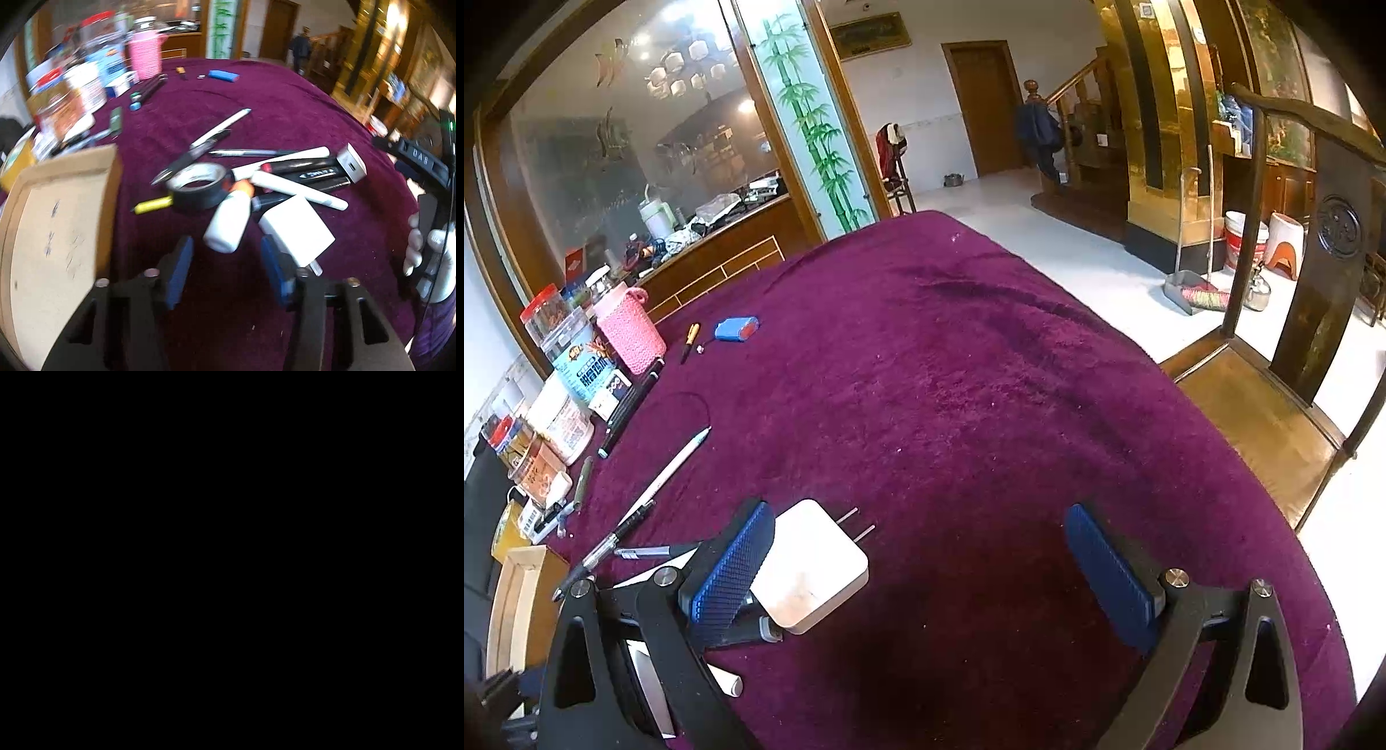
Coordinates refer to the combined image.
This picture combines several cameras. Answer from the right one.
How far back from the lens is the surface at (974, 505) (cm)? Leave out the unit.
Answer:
16.6
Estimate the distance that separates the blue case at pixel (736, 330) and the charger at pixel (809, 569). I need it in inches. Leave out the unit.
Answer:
13.7
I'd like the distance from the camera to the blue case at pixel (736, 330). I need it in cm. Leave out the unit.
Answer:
38.7
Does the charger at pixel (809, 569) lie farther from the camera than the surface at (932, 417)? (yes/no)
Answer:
no
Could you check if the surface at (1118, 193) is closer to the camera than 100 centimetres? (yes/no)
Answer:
no
